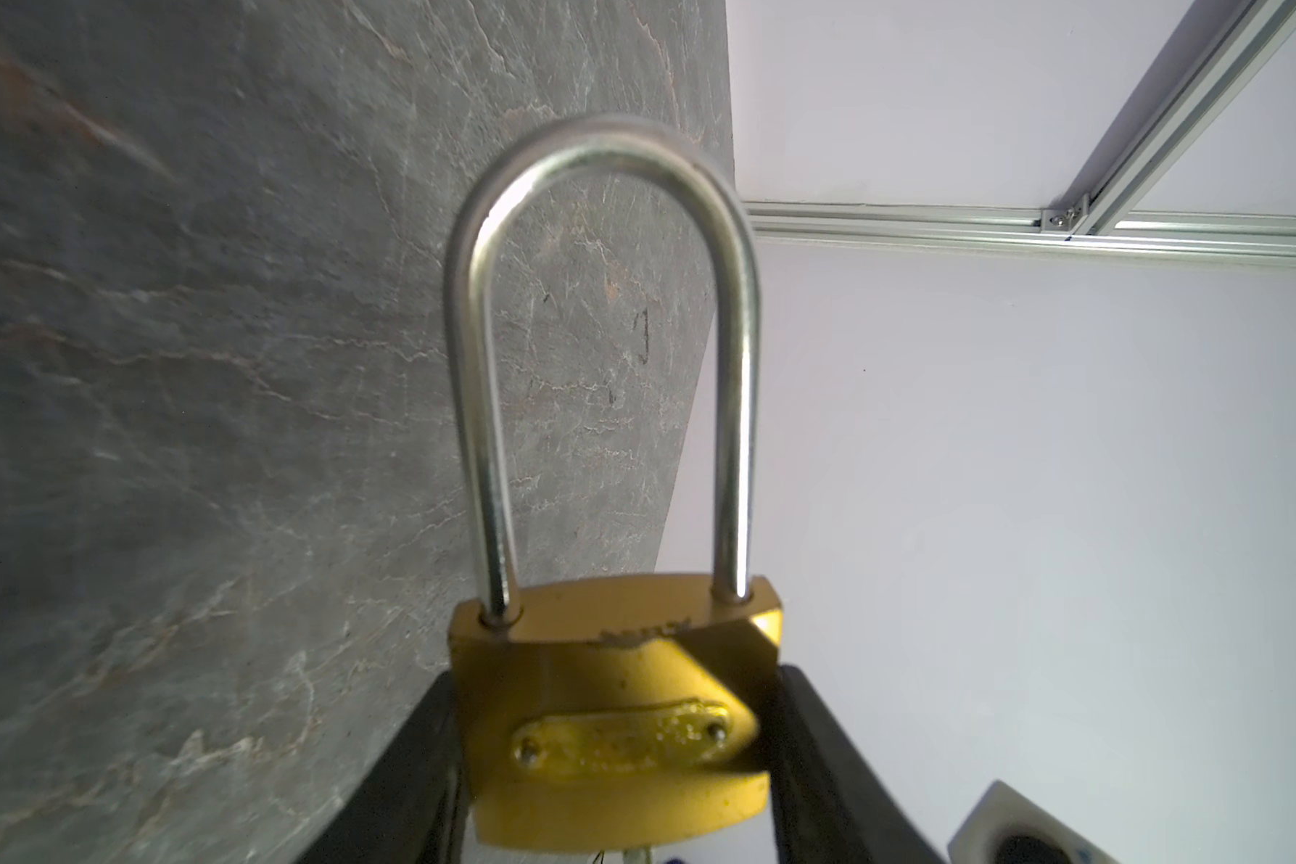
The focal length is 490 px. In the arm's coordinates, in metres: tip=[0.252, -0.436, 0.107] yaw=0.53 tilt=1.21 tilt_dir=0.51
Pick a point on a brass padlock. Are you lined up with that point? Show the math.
Brass padlock: at (612, 717)
Where the gripper would land if it went straight down: (271, 582)
Gap right in the picture: about -0.013 m, ignoring height (the point only appears right of the landing spot because of the viewpoint)
Gap up in the picture: about 0.018 m, ignoring height (the point only appears below the landing spot because of the viewpoint)
Picture right, in the arm's axes = (cos(yaw), sin(yaw)) = (cos(0.53), sin(0.53)) = (0.863, 0.506)
Picture up, in the arm's axes = (-sin(yaw), cos(yaw)) = (-0.506, 0.863)
Move = gap right * picture right + gap up * picture up = -0.013 * (0.863, 0.506) + 0.018 * (-0.506, 0.863) = (-0.020, 0.009) m
Target = tip + move = (0.252, -0.436) + (-0.020, 0.009) = (0.232, -0.427) m
Distance to move = sqrt((-0.020)^2 + 0.009^2) = 0.022 m
Lined up (within 0.02 m)? 0.022 >= 0.02, so no
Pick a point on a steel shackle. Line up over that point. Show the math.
Steel shackle: at (737, 357)
Where the gripper would land if it went straight down: (271, 582)
Gap right in the picture: about 0.013 m
Gap up in the picture: about 0.064 m
Picture right, in the arm's axes = (cos(yaw), sin(yaw)) = (cos(0.53), sin(0.53)) = (0.863, 0.506)
Picture up, in the arm's axes = (-sin(yaw), cos(yaw)) = (-0.506, 0.863)
Move = gap right * picture right + gap up * picture up = 0.013 * (0.863, 0.506) + 0.064 * (-0.506, 0.863) = (-0.021, 0.062) m
Target = tip + move = (0.252, -0.436) + (-0.021, 0.062) = (0.231, -0.374) m
Distance to move = sqrt((-0.021)^2 + 0.062^2) = 0.065 m
Lined up already (within 0.02 m)? 0.065 >= 0.02, so no
